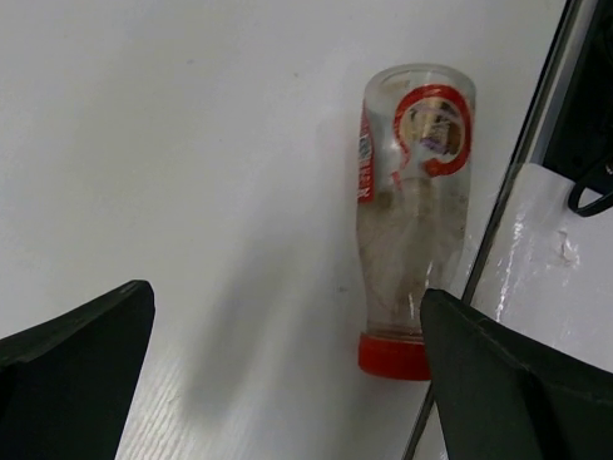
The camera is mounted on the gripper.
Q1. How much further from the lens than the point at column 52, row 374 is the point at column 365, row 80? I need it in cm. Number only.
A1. 20.7

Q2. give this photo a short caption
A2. red-capped bottle on a white surface

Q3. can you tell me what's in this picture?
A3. a clear bottle with a red cap and red label lies on a white surface, with two dark gripper fingers reaching in from the bottom and a black cable at the right edge.

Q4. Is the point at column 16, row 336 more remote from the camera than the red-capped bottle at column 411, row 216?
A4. no

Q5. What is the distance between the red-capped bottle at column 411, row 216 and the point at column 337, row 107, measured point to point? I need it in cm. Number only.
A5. 8.8

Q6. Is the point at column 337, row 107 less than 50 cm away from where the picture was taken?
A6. yes

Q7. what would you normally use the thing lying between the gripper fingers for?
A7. holding a seasoning or condiment

